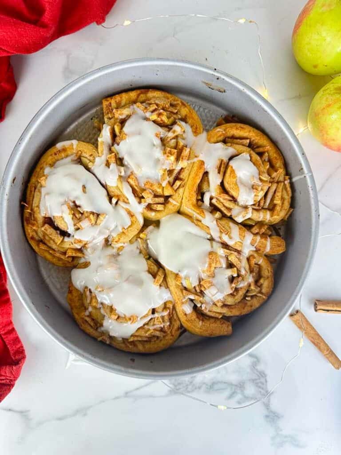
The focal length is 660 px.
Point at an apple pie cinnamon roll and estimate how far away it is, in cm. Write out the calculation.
Position in the image: (150, 148)
Edges: (145, 89), (156, 219)
Apparent size = sqrt((156 - 145)^2 + (219 - 89)^2) = 130 px
Real size: about 10.4 cm
Depth = focal length * real size / apparent size = 660 * 10.4 / 130 = 52.8 cm
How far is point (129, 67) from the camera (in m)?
0.516
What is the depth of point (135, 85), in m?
0.542
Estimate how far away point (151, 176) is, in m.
0.522
